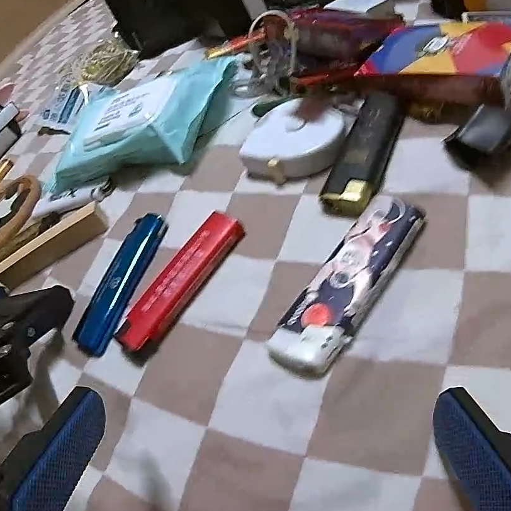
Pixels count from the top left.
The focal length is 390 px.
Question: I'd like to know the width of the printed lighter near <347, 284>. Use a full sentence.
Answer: The width of the printed lighter near <347, 284> is 2.4 centimetres.

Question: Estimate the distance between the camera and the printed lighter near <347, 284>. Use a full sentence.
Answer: The printed lighter near <347, 284> lies at roughly 13.8 centimetres from the camera.

